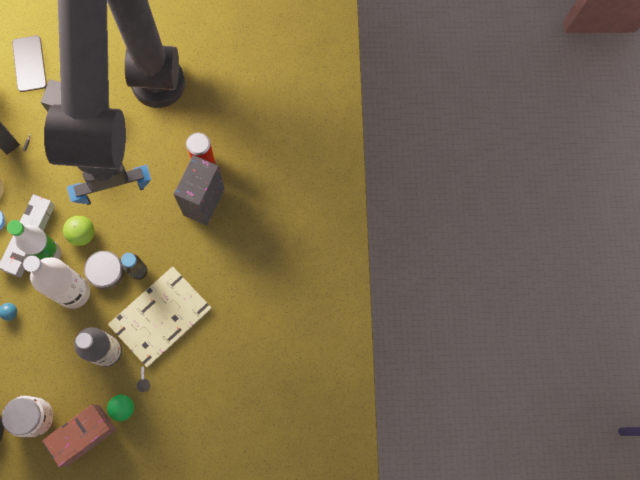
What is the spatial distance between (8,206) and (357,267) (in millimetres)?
828

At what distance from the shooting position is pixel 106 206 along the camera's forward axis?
185.4 centimetres

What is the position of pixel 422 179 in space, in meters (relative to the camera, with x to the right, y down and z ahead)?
(0.365, -0.215, 2.812)

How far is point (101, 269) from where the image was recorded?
5.843 feet

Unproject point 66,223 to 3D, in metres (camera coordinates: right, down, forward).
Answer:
(-0.573, -0.037, 1.785)

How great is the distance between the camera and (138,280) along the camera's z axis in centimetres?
181.3

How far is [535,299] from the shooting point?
8.924ft

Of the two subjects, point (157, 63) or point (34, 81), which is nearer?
point (157, 63)

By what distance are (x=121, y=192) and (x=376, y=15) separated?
1.487 metres

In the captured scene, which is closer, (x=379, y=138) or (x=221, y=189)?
(x=221, y=189)

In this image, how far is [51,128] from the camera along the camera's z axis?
1256 millimetres

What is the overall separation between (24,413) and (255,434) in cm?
48.7

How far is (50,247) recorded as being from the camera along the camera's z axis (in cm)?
174.2

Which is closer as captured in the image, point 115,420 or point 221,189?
point 115,420

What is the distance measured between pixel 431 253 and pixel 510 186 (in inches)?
15.09

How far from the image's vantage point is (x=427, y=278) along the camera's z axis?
8.937 feet

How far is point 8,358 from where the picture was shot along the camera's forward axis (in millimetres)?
1760

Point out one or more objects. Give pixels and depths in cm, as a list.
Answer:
- bottle [57, 281]: 159.7 cm
- box [79, 435]: 165.3 cm
